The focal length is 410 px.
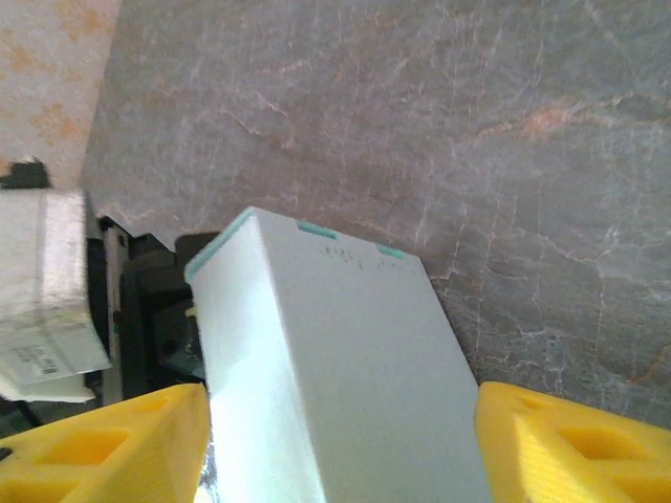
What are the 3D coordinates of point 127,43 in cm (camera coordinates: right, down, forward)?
(-24.8, -24.0, 47.5)

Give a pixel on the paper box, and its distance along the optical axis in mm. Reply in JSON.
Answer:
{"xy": [337, 367], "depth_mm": 116}

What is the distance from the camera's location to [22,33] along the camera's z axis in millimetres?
481

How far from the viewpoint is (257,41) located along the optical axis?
299 mm

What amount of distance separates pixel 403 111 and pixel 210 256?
12.6 cm

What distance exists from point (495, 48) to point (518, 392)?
6.05 inches

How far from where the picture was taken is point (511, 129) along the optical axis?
17.2 centimetres

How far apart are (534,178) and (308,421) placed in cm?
12.9

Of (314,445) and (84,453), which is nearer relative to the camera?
(84,453)

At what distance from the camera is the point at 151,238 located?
18.4cm

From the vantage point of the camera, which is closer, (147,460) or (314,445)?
(147,460)

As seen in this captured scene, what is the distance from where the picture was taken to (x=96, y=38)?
1.727 ft

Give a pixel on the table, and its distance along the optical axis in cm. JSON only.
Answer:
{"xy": [418, 126], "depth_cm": 20.3}

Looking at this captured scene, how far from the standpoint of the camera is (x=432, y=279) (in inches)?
7.60

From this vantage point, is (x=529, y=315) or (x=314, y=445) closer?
(x=314, y=445)

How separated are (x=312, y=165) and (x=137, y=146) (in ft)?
0.917

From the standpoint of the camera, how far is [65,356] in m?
0.107

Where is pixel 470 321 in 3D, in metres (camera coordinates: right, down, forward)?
(0.057, 0.032, 0.180)

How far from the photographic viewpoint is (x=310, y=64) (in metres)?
0.258
